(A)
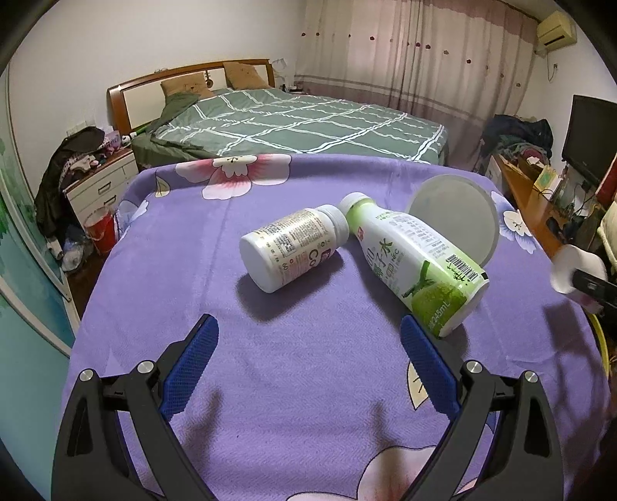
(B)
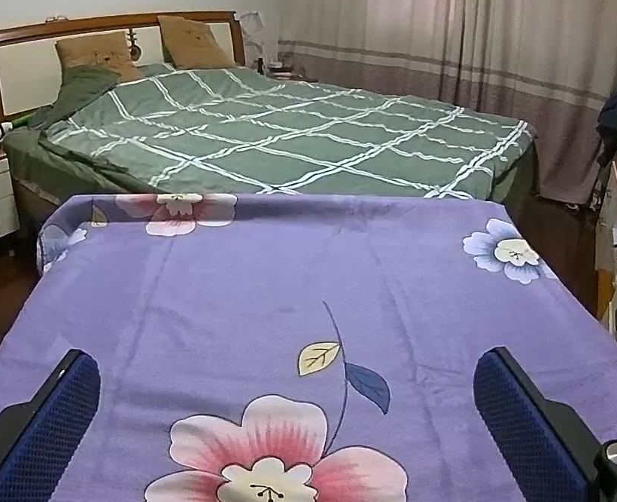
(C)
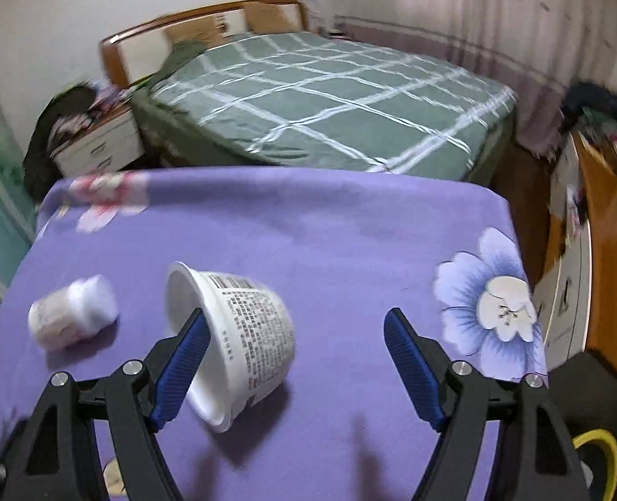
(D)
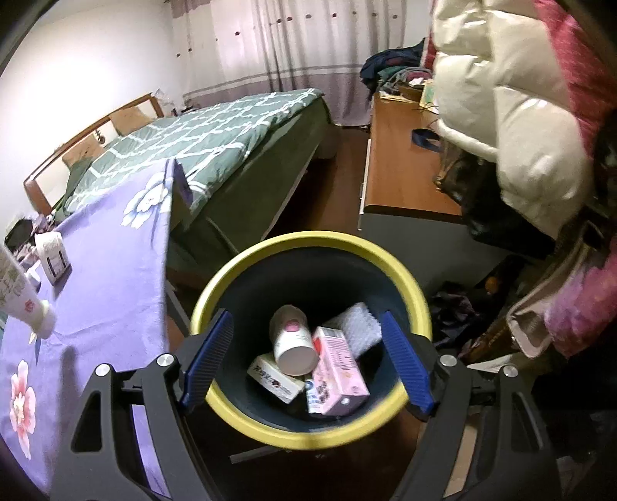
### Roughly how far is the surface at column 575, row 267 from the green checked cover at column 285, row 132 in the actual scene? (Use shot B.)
164.8 cm.

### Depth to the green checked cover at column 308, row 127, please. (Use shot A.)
113.5 cm.

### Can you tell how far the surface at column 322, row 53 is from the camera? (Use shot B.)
340.7 cm.

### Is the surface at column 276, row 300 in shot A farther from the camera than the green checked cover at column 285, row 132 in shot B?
No.

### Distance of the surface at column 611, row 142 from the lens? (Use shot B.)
205.6 cm.

